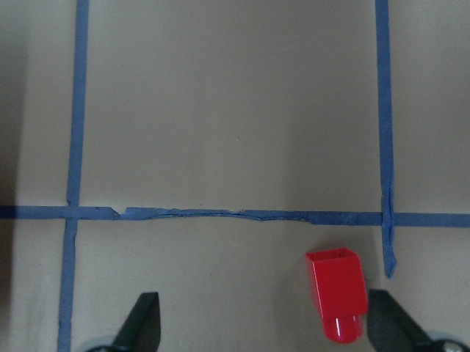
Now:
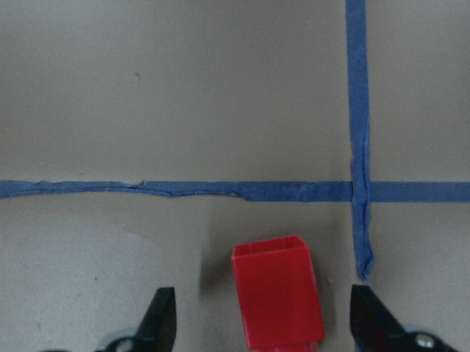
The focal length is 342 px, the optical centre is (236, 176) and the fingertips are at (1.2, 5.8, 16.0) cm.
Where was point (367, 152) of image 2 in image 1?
[392, 193]
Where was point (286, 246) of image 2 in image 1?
[340, 255]
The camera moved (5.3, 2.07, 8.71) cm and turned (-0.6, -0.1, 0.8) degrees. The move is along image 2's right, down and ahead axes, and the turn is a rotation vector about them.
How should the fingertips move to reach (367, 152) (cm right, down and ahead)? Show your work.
In image 1: (392, 193)
Lens distortion: small
Without the rotation = (392, 193) rotated by (0.6, 0.1, -0.8) degrees = (393, 187)
Shift in y = 187 - 152 = 35 px
Pixels from centre = 187 - 176 = 11 px
Depth = (focal length * move down - pixels from centre * move ahead) / shift = (342 * 2.07 - 11 * 8.71) / 35 = (707.94 - 95.81) / 35 = 612.13 / 35 = 17.5 cm
Right of the camera = (x - centre x) * depth / focal length = (367 - 236) * 17.5 / 342 = 6.7 cm
Down from the camera = (y - centre y) * depth / focal length = (152 - 176) * 17.5 / 342 = -1.2 cm
From the fingertips = (right, down, depth) - fingertips = (6.7, -1.2, 17.5) - (1.2, 5.8, 16.0) = (5.5, -7.0, 1.5) cm
Between the fingers? no
